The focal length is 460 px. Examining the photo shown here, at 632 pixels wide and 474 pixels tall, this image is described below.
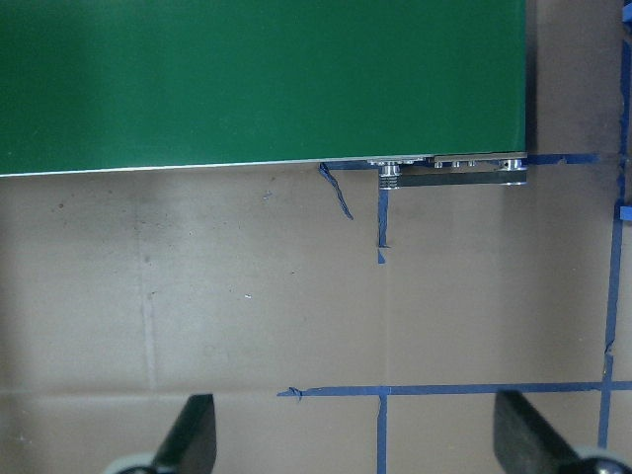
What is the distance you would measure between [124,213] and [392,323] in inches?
11.78

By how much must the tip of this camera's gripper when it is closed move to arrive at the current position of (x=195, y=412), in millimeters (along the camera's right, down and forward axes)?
(-47, -8, -29)

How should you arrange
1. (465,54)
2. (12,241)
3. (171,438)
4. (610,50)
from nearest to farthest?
(171,438) < (465,54) < (610,50) < (12,241)

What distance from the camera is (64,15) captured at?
1.260ft

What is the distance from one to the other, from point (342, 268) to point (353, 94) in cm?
17.6

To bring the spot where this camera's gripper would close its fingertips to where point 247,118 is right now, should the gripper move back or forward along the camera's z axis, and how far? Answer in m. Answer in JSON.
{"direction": "forward", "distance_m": 0.229}

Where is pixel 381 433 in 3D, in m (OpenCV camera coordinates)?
(0.069, 0.212, 0.496)

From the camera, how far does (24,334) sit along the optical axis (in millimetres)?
490

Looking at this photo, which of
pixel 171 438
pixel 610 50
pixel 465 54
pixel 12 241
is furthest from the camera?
pixel 12 241

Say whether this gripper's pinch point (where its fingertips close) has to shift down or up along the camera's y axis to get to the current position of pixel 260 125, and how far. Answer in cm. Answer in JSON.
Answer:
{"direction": "up", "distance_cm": 15.2}

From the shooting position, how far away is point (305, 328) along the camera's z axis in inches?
19.05

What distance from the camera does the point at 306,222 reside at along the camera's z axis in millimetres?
470

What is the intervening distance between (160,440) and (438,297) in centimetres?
33.9

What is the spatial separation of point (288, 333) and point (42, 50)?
344 mm

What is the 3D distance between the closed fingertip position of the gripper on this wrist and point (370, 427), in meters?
0.369

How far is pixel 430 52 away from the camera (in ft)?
1.254

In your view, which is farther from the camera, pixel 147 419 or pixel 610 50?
pixel 147 419

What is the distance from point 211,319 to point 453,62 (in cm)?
33.9

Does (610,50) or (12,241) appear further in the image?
(12,241)

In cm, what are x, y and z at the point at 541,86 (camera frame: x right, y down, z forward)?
(21.9, -14.8, 44.9)

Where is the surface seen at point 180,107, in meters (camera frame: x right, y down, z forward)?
(-0.117, -0.110, 0.389)

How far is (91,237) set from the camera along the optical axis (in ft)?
1.561

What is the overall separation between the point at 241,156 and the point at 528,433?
0.320 meters

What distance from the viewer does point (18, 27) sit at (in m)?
0.386

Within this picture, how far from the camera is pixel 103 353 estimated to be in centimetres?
49.1

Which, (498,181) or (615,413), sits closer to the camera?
(498,181)

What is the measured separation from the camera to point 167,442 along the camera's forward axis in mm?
116
